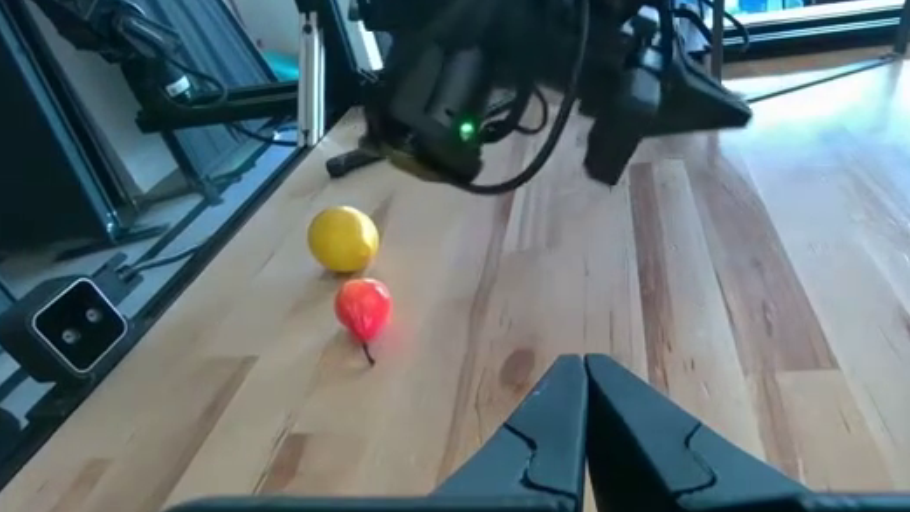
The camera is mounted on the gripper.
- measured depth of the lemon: 36.6 cm
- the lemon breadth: 4.5 cm
